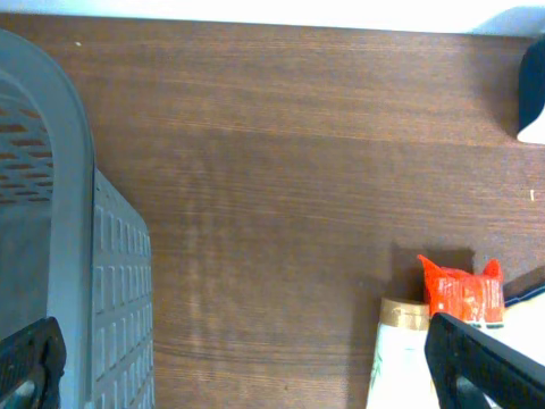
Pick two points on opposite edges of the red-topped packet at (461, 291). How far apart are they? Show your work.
Physical size ≈ 7.6 cm
Opposite edges: (425, 290), (502, 294)
Size in pixels = √((502 - 425)² + (294 - 290)²) = 77 px
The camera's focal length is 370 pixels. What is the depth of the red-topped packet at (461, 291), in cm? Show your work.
Distance = focal length × physical size / size in pixels = 370 × 7.6 / 77 = 36.5 cm
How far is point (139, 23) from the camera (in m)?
0.484
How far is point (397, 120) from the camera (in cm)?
45.4
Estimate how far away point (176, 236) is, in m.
0.436
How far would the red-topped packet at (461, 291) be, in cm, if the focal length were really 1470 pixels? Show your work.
Distance = focal length × physical size / size in pixels = 1470 × 7.6 / 77 = 145.1 cm
